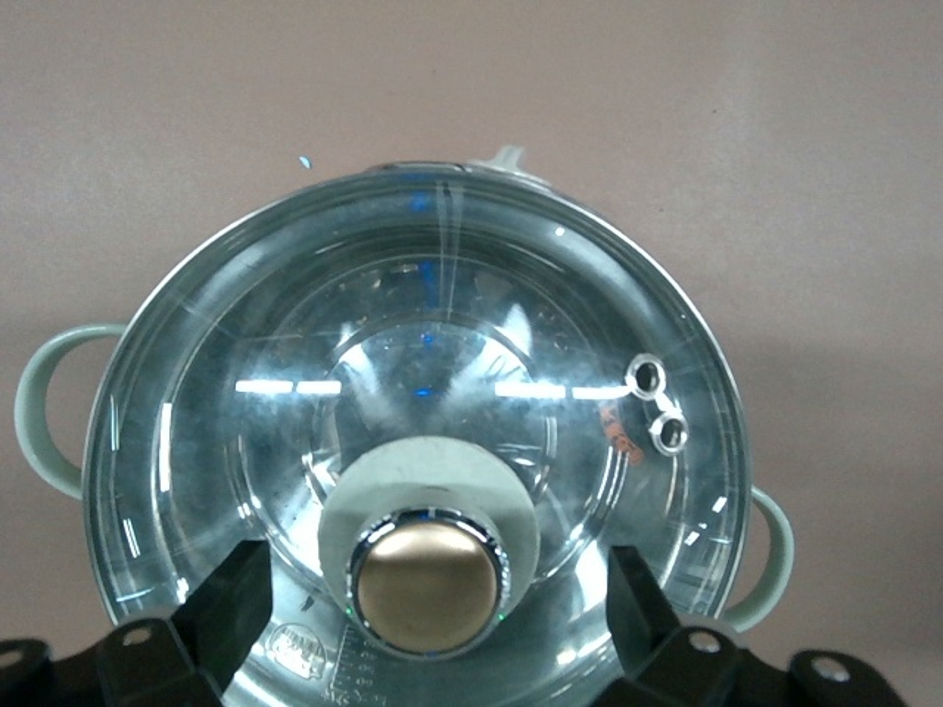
> What's the depth to the lid?
20.4 cm
> The copper knob — how wide is it in reality?
3.7 cm
> How far away does the copper knob sit from the point where this was shot?
14.5 cm
